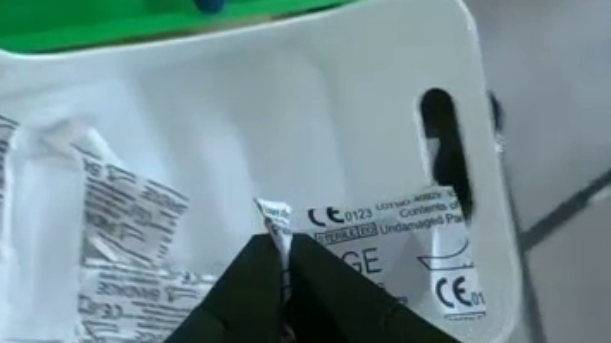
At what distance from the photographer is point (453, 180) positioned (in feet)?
0.807

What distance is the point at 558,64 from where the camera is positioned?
2.148m

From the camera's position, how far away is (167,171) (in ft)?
0.718

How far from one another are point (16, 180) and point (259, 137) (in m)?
0.106

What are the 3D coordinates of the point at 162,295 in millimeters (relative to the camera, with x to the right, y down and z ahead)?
(-54, 46, 206)

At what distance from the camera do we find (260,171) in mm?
247

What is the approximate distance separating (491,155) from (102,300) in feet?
0.507

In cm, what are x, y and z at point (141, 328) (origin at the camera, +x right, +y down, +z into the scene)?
(-6.1, 5.8, 20.2)

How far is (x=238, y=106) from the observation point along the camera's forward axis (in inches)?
9.44

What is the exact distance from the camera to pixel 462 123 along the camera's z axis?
8.90 inches

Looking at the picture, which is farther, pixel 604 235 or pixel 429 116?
pixel 604 235

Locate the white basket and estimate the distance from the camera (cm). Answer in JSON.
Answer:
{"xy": [362, 74], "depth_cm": 24.9}

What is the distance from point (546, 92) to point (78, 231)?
7.012 ft

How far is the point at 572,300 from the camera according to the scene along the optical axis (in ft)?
7.162

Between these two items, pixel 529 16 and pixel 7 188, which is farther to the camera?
pixel 529 16

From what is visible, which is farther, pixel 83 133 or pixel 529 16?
pixel 529 16

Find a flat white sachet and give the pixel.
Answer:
[274,214]

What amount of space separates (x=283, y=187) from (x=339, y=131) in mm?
40

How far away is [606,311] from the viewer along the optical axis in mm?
2339
